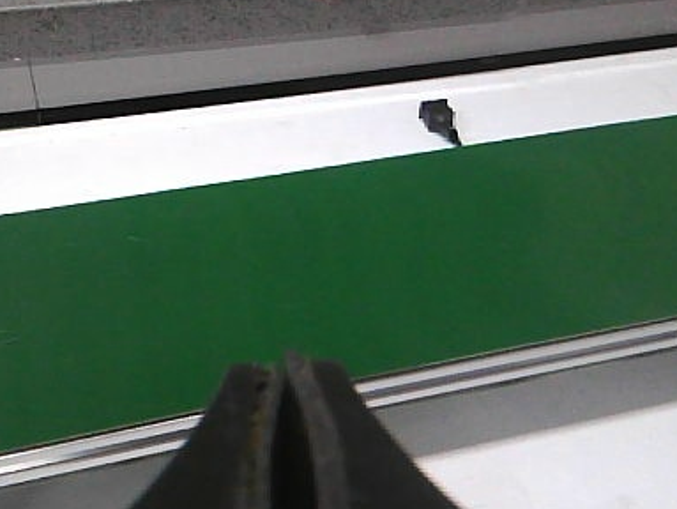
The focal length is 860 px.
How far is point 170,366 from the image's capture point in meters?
0.386

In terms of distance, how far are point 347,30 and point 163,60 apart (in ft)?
0.453

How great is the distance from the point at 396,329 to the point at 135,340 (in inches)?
4.79

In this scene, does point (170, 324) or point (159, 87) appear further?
point (159, 87)

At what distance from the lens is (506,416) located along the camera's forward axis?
467 millimetres

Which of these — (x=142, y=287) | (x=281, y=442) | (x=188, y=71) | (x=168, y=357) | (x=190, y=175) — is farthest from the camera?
(x=188, y=71)

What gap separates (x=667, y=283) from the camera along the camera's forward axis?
0.442 m

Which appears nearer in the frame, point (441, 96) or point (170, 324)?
point (170, 324)

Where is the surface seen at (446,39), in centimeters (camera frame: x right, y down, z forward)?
(8.5, -17.0, 68.8)

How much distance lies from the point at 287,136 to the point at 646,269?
11.06 inches

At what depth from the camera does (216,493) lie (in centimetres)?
8.3

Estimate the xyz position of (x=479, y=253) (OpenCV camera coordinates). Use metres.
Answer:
(0.072, -0.001, 0.451)

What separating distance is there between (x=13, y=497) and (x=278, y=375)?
1.126 feet

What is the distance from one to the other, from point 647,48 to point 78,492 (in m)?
0.594

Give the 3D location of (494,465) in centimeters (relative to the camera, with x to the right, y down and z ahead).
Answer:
(7.7, 10.5, 44.6)

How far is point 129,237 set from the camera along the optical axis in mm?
443

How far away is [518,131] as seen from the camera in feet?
2.166

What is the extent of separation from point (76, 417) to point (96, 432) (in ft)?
0.037

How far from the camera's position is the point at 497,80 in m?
0.708

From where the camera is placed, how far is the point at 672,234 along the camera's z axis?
1.542 feet

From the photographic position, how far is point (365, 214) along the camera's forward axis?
1.534 ft

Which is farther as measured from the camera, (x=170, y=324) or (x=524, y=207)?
(x=524, y=207)

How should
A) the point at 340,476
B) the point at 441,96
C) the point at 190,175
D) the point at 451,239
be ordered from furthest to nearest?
the point at 441,96 → the point at 190,175 → the point at 451,239 → the point at 340,476
